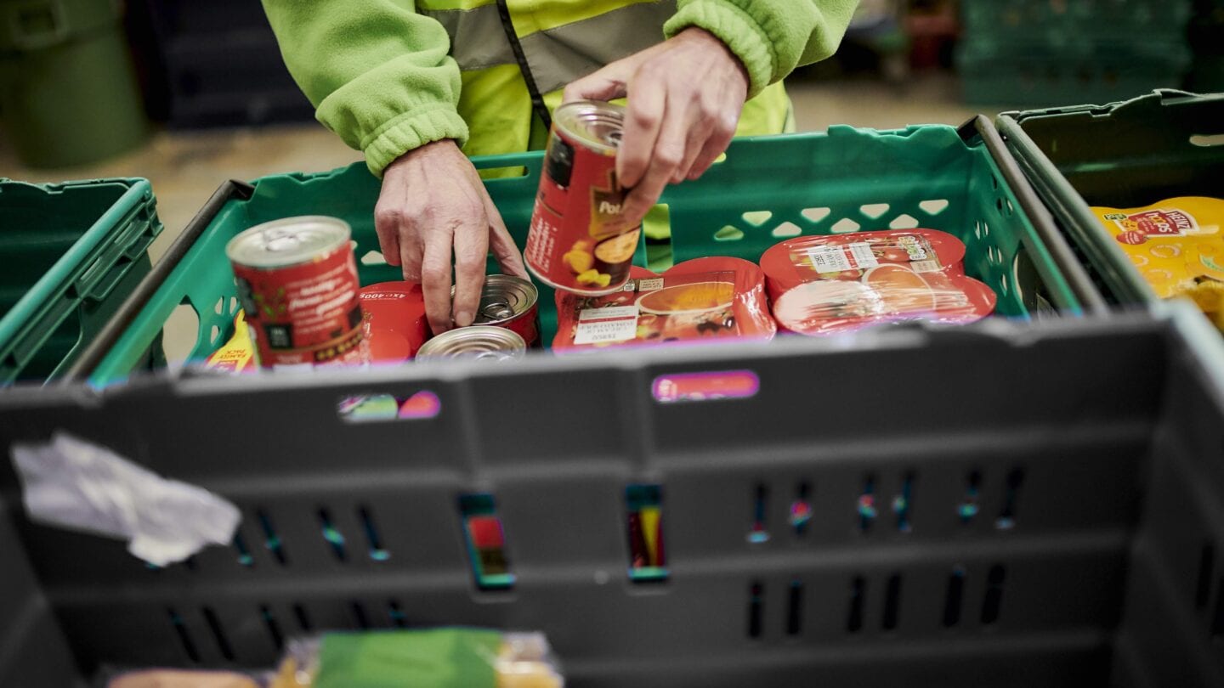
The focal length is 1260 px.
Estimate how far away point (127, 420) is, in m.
0.553
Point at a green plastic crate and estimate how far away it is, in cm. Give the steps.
Pixel: (701, 221)
Opposite edges: (99, 338), (1025, 199)
Span in pixels = √((1025 - 99)² + (338 - 199)²) = 936 px
Actual span ≈ 61.0 cm
Depth = focal length × actual span / span in pixels = 1260 × 61.0 / 936 = 82.1 cm
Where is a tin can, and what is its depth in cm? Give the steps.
Pixel: (583, 203)
Opposite edges: (578, 291), (586, 100)
Span in pixels = √((586 - 578)² + (291 - 100)²) = 191 px
Actual span ≈ 10.4 cm
Depth = focal length × actual span / span in pixels = 1260 × 10.4 / 191 = 68.6 cm
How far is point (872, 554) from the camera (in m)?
0.577
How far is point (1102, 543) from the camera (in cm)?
57.3
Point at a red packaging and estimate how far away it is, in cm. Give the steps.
Pixel: (881, 300)
Opposite edges: (773, 307), (992, 293)
Span in pixels = √((992 - 773)² + (307 - 293)²) = 219 px
Actual span ≈ 12.8 cm
Depth = focal length × actual span / span in pixels = 1260 × 12.8 / 219 = 73.6 cm
